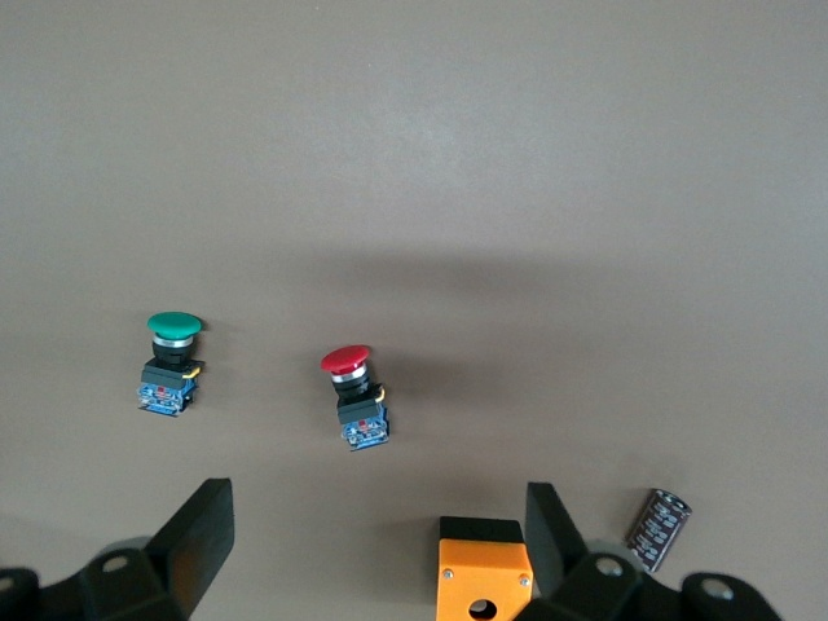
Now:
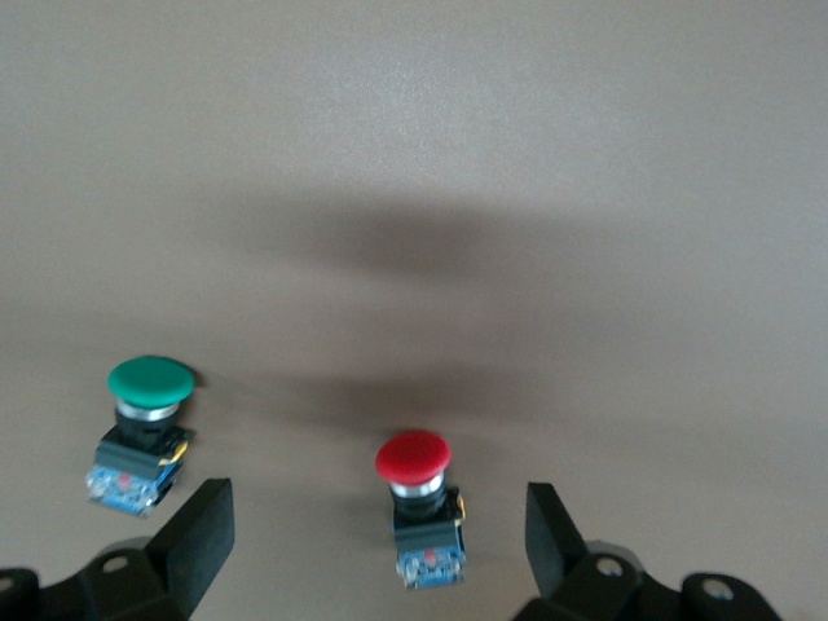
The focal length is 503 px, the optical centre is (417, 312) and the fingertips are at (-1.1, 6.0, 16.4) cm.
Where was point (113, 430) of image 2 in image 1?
[152, 359]
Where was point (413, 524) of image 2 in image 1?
[349, 403]
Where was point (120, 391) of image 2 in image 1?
[155, 327]
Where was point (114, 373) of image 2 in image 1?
[151, 318]
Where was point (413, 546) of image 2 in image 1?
[350, 419]
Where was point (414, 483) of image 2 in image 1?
[345, 372]
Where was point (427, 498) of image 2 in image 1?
[354, 381]
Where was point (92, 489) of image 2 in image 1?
[141, 399]
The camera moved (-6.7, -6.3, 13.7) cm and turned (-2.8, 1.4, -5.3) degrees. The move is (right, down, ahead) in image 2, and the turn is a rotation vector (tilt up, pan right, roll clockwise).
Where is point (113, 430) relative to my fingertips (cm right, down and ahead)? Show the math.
In image 1: (152, 359)
Lens distortion: small
Corrected for the turn = (152, 359) rotated by (2.8, -1.4, 5.3) degrees = (135, 309)
Shift in y = 309 - 430 = -121 px
Pixels from centre = 309 - 312 = -3 px
Depth = (focal length * move down - pixels from centre * move ahead) / shift = (503 * (-6.3) - (-3) * 13.7) / (-121) = (-3168.9 - (-41.1)) / (-121) = -3127.8 / (-121) = 25.8 cm
Right of the camera: about -15.8 cm
Down from the camera: about 6.1 cm
Offset = (right, down, depth) - fingertips = (-15.8, 6.1, 25.8) - (-1.1, 6.0, 16.4) = (-14.7, 0.1, 9.4) cm
Would closing now pinch that exact spot? no
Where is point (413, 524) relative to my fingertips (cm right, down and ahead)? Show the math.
In image 1: (349, 403)
Lens distortion: small
Corrected for the turn = (349, 403) rotated by (2.8, -1.4, 5.3) degrees = (330, 371)
Shift in y = 371 - 524 = -153 px
Pixels from centre = 371 - 312 = 59 px
Depth = (focal length * move down - pixels from centre * move ahead) / shift = (503 * (-6.3) - 59 * 13.7) / (-153) = (-3168.9 - 808.3) / (-153) = -3977.2 / (-153) = 26.0 cm
Right of the camera = (x - centre x) * depth / focal length = (413 - 417) * 26.0 / 503 = -0.2 cm
Down from the camera = (y - centre y) * depth / focal length = (524 - 312) * 26.0 / 503 = 11.0 cm
Offset = (right, down, depth) - fingertips = (-0.2, 11.0, 26.0) - (-1.1, 6.0, 16.4) = (0.9, 5.0, 9.6) cm
Would closing now pinch that exact spot? no
